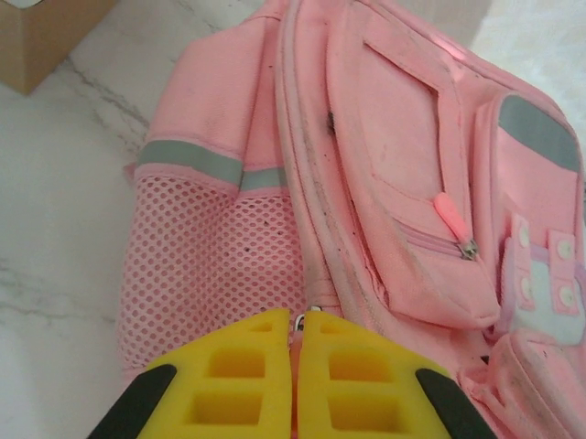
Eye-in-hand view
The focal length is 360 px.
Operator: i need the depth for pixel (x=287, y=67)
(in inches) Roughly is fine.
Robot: approx. 6 in
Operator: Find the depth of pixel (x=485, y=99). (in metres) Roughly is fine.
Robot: approx. 0.24 m
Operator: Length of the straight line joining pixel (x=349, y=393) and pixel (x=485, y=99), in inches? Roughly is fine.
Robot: approx. 10 in
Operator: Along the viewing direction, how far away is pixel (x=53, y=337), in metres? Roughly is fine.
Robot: approx. 0.16 m
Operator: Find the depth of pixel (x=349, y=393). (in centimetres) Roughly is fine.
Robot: approx. 6 cm
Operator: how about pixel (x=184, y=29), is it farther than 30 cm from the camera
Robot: no
